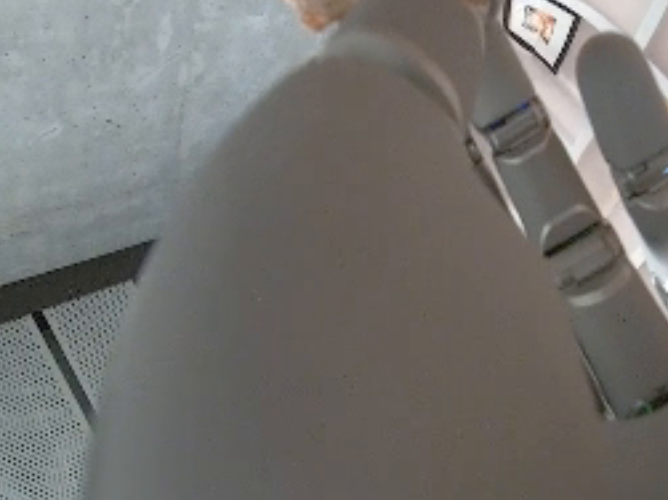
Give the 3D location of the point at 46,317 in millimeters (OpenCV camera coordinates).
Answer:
(-582, 137, 1452)

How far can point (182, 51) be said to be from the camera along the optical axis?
1231 millimetres

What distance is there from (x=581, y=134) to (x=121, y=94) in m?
0.86

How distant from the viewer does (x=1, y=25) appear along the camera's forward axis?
1.03 m

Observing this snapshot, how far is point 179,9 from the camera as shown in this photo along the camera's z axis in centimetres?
115.6

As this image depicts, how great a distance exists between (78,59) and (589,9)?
0.85 metres

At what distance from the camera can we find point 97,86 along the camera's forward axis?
120.0 centimetres

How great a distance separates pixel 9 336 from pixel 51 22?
63.7cm

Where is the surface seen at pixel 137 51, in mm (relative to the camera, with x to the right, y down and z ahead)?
(-327, -320, 1183)

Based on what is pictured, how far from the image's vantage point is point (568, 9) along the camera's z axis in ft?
2.37

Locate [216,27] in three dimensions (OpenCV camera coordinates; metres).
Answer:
(-0.202, -0.383, 1.223)

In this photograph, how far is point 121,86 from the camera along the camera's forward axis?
1224 millimetres

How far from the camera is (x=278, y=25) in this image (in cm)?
129.5

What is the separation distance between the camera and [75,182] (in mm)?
1349

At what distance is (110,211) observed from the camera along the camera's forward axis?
1.46 m

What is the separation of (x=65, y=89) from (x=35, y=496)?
27.06 inches
